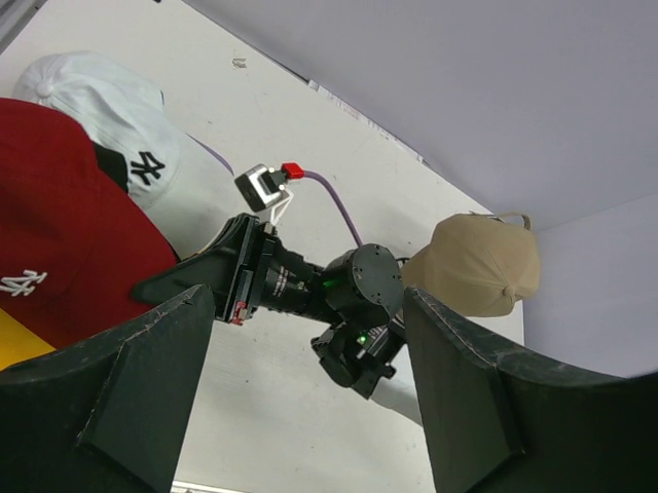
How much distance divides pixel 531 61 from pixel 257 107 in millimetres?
485

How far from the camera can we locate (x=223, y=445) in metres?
0.518

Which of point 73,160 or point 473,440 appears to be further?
point 73,160

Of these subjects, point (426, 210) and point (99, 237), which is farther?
point (426, 210)

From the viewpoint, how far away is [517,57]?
69.5 centimetres

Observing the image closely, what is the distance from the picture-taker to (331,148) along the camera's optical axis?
787 mm

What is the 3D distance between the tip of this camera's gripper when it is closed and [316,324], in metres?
0.509

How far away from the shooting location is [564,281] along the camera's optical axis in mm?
984

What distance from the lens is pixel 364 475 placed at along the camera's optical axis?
616 millimetres

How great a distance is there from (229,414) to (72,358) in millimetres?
500

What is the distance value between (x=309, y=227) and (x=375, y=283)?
1.171ft

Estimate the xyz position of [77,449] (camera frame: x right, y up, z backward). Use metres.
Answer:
(-0.043, -0.035, -0.070)

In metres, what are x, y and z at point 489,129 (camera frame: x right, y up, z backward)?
(0.356, 0.254, -0.846)

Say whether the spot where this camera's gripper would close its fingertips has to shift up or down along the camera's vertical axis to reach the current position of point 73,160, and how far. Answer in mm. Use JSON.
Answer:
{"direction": "up", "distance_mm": 86}

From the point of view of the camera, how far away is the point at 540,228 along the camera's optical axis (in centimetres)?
109.7

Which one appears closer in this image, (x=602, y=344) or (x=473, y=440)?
(x=473, y=440)

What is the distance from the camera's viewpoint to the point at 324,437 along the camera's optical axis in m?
0.598

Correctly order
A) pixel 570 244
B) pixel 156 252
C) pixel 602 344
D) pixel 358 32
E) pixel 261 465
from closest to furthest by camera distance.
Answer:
pixel 156 252 → pixel 261 465 → pixel 358 32 → pixel 602 344 → pixel 570 244

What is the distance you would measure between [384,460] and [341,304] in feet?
1.322

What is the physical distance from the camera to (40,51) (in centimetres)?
53.6

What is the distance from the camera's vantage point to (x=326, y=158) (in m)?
0.772

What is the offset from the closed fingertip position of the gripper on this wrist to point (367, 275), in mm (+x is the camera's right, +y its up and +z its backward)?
(46, -6, -205)

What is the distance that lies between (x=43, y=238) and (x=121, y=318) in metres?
0.088

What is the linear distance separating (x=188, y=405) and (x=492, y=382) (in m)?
0.093

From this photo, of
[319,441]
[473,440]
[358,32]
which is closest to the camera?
[473,440]

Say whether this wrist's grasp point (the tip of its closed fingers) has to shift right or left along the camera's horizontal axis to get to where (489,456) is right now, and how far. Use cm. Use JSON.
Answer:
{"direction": "right", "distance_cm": 3.6}

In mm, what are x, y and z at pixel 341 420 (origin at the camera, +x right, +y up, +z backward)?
(32, -265, -623)
